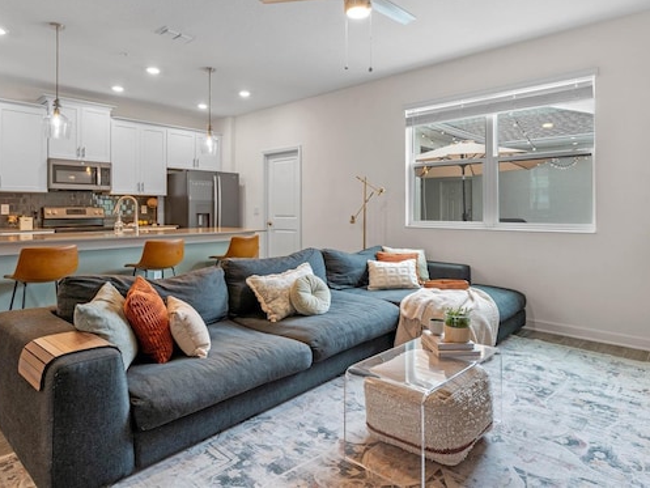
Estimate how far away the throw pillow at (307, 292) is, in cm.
309.0
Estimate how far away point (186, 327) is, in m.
2.283
